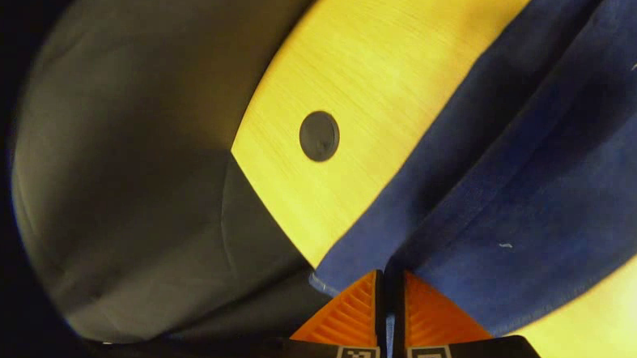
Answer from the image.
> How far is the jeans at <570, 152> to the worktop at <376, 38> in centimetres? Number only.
18
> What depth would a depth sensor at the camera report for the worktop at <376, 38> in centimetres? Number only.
19
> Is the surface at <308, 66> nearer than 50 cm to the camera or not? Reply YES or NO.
YES
